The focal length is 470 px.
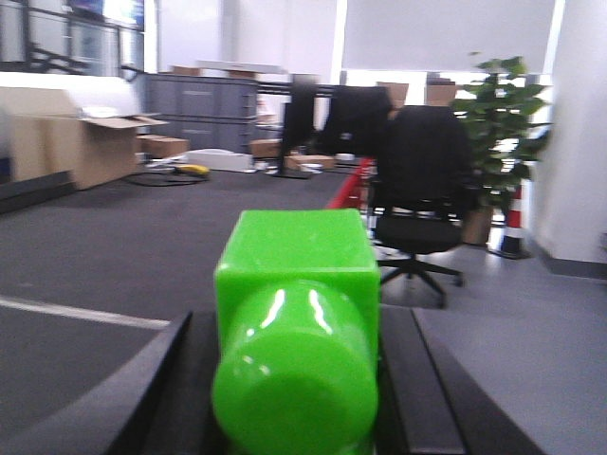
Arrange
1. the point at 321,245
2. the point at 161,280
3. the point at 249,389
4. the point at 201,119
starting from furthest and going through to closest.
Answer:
the point at 201,119 > the point at 161,280 > the point at 321,245 > the point at 249,389

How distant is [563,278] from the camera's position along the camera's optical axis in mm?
3112

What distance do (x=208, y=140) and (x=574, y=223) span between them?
7.813 feet

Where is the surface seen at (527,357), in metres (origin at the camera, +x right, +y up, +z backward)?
(1.065, -0.673, -2.155)

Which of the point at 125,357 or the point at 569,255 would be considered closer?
the point at 125,357

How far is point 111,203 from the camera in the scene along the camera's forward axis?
1601mm

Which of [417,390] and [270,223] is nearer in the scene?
[417,390]

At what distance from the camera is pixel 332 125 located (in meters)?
3.020

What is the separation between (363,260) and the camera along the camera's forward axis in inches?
3.92

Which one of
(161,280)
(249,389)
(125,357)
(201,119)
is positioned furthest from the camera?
(201,119)

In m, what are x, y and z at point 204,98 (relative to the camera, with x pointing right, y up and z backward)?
(-0.491, 0.628, -2.723)

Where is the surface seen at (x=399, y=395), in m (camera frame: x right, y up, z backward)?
(0.019, -0.033, -0.085)

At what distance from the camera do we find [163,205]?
5.232 ft

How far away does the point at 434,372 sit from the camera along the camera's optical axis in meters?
0.092

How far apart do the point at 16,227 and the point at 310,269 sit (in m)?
1.427

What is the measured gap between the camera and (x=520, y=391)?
191.1 centimetres

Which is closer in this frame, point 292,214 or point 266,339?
point 266,339

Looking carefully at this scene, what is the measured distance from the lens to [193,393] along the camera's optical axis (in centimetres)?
9.2

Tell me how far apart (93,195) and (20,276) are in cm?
79.3

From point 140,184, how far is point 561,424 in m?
1.800

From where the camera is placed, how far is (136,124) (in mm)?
1841

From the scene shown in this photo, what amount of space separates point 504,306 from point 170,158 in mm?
1986

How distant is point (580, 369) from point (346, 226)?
7.935 feet
